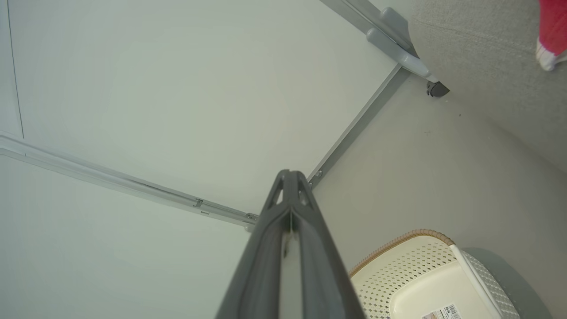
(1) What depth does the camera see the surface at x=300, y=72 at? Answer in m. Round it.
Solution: 0.75 m, roughly.
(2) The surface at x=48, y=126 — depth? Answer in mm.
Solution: It's 805 mm away.
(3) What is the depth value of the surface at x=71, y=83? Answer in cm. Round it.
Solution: Approximately 72 cm.
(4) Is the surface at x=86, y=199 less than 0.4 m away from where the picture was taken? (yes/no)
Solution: No
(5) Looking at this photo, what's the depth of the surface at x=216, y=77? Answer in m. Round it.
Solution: Estimated at 0.75 m.
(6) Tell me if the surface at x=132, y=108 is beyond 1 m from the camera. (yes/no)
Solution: No
